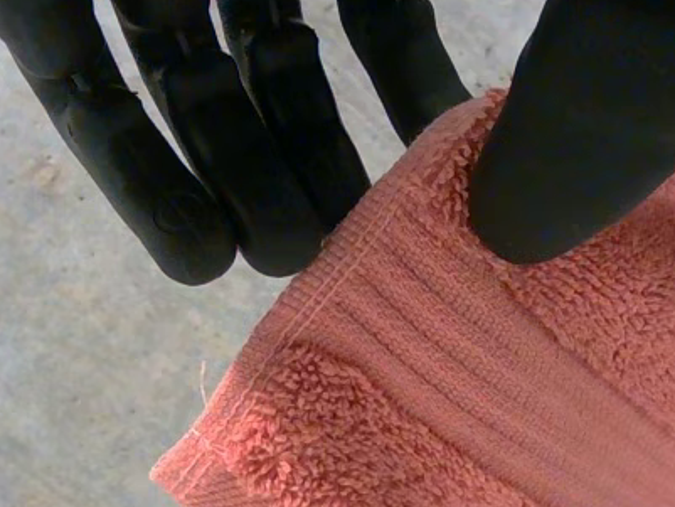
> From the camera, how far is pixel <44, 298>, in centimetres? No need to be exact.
~59 cm.
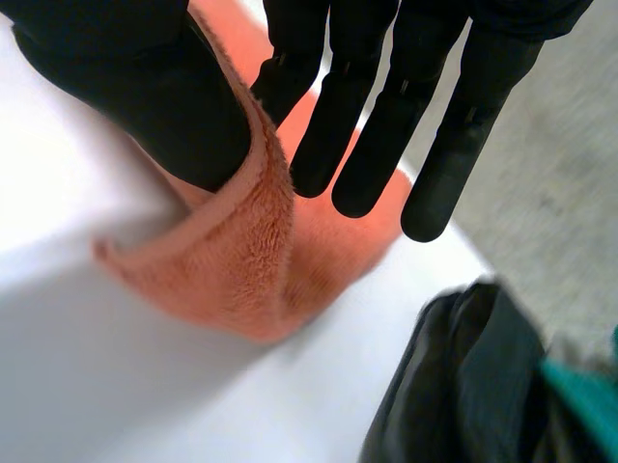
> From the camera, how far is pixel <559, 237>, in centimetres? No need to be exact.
~47 cm.
